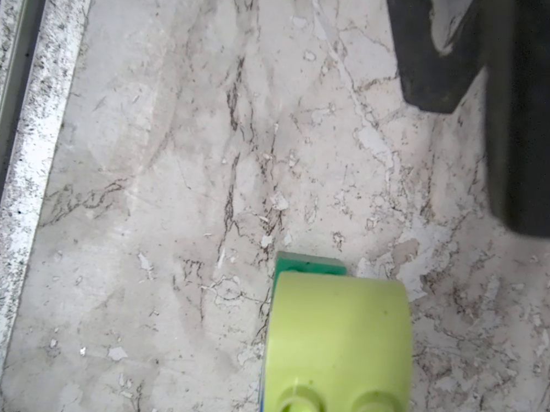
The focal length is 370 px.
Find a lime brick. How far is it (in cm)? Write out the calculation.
Position in the image: (337, 372)
Opposite edges: (264, 390), (408, 402)
Size in the image = sqrt((408 - 264)^2 + (402 - 390)^2) = 144 px
True size ≈ 3.0 cm
Distance from the camera = focal length * true size / size in the image = 370 * 3.0 / 144 = 7.7 cm
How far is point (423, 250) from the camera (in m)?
0.19
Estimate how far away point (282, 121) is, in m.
0.17
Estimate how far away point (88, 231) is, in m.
0.17
